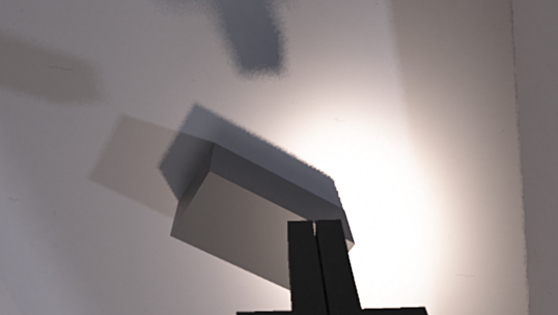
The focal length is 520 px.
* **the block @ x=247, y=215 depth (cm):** 16.5
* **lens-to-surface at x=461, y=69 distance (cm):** 16.9
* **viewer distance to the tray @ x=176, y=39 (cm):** 16.0
